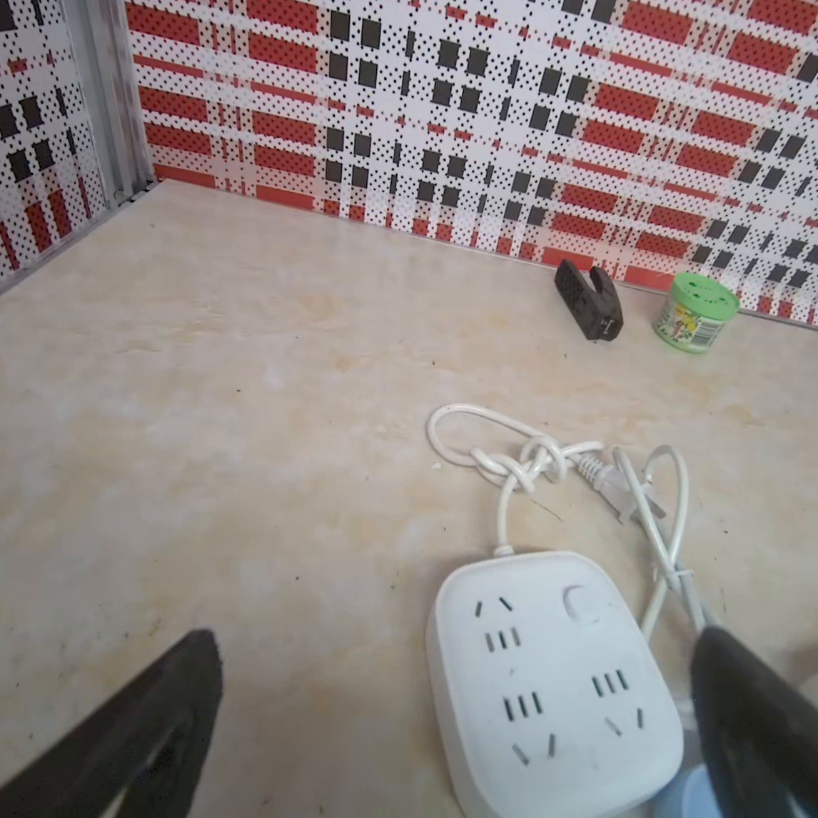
From which side should air be blown at the power strip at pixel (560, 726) to move it away from the photo's middle, right or left?
left

If a depth map placed the black clip at the distance where the power strip really is, would the mapped distance for the black clip be too low or too high?
too low

A laser rangefinder at the camera fires one pulse that strikes both the black clip and the power strip. Does the reflection off the black clip come back later?
yes

Which side of the black clip do I put my fingers on to slide it closer to the gripper, right or left, in the camera view?
right

After rotating the image 180 degrees, would the power strip be shown higher than the black clip?
yes

If your eyes travel up the frame, which of the power strip or the black clip is the final one they meet?
the black clip

